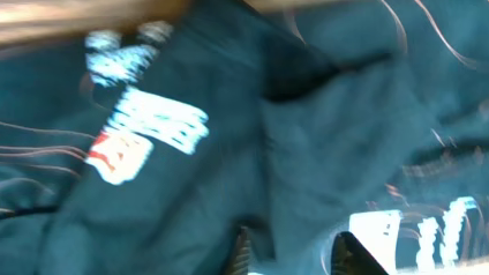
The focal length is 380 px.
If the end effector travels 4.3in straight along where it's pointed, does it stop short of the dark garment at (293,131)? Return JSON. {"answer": false}
